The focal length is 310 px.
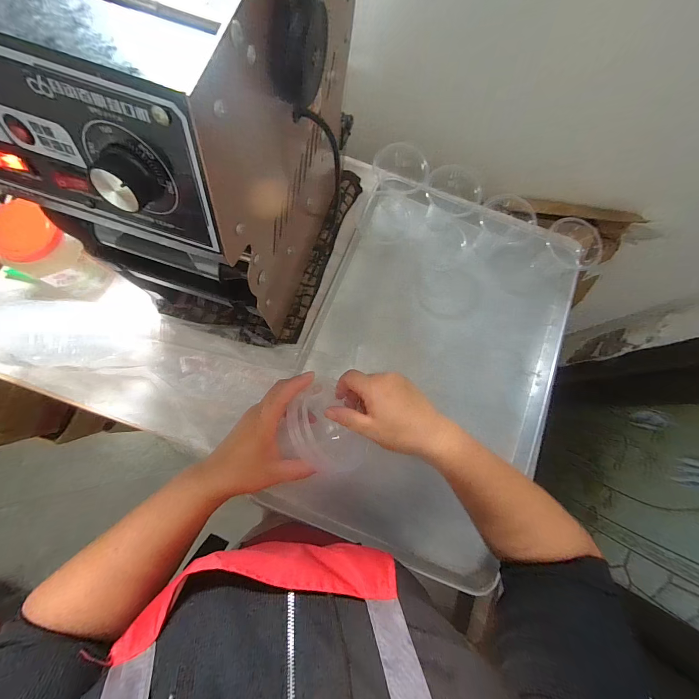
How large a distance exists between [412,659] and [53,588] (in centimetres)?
29.9

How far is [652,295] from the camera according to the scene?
32.45 inches

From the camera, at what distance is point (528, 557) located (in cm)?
29.9

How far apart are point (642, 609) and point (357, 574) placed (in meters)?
0.884

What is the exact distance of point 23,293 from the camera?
1.618 ft

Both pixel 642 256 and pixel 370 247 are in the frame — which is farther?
pixel 642 256

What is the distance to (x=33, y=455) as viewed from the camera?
123.8 centimetres

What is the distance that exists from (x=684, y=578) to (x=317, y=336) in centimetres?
90.1

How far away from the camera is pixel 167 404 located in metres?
0.488

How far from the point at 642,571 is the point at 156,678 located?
99.6 cm

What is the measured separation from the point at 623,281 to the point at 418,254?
74.6 centimetres

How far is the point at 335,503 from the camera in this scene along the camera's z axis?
0.509 meters

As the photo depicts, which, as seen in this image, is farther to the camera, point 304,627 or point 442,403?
point 442,403

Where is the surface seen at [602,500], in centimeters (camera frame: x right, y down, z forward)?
(73.3, 43.6, 90.3)

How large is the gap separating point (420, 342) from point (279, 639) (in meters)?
0.426

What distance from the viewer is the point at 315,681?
197 millimetres

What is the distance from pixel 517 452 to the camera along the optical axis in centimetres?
51.3

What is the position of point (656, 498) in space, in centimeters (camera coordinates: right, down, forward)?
(74.5, 36.0, 75.7)

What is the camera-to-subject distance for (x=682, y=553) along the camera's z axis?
0.683 m

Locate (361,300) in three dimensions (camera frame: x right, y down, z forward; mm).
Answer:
(21, -87, 554)

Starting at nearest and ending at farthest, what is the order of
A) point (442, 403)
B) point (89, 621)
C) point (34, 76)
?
point (34, 76)
point (89, 621)
point (442, 403)

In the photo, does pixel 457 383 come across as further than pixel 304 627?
Yes

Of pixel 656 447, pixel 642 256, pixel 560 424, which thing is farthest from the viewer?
pixel 560 424
